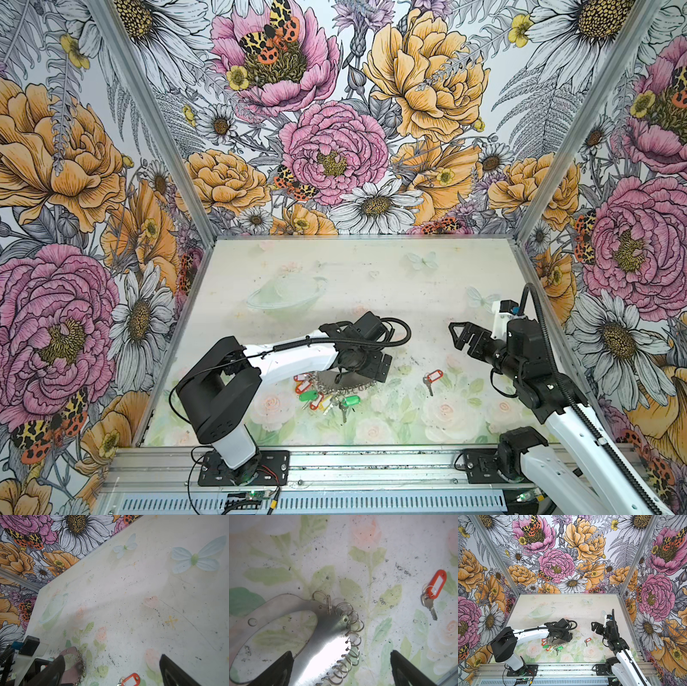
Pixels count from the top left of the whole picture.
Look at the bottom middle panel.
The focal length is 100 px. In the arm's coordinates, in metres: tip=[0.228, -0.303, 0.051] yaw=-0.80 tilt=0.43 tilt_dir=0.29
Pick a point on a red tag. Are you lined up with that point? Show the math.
Red tag: at (436, 584)
Spot straight below the gripper: (334, 638)
Offset right in the image: about 0.164 m
Offset up in the image: about 0.067 m
Image right, in the arm's axes = (cos(yaw), sin(yaw)) = (cos(-0.80), sin(-0.80)) = (0.697, -0.717)
Image up, in the arm's axes = (-sin(yaw), cos(yaw)) = (0.717, 0.697)
Move = offset right * image right + offset up * image up = 0.164 * (0.697, -0.717) + 0.067 * (0.717, 0.697) = (0.162, -0.071) m
Goal = tip + move = (0.228, -0.303) + (0.162, -0.071) = (0.390, -0.374) m
Length of the move = sqrt(0.162^2 + (-0.071)^2) = 0.177 m
Lined up (within 0.02 m)? 0.177 >= 0.02, so no
